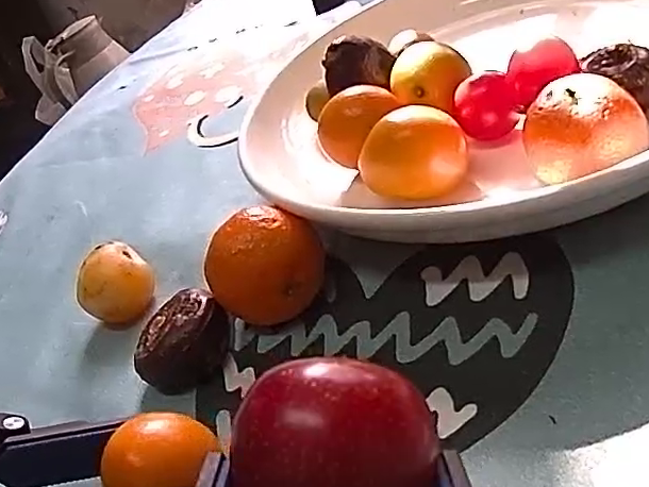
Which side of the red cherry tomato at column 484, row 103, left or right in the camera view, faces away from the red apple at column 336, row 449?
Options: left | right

right

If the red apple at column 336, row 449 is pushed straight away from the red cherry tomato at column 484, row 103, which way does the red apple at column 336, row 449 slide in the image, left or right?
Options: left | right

left

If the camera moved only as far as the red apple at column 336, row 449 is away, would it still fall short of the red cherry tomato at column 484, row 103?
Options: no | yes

yes

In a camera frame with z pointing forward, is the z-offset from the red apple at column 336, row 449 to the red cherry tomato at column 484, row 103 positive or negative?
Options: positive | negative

positive

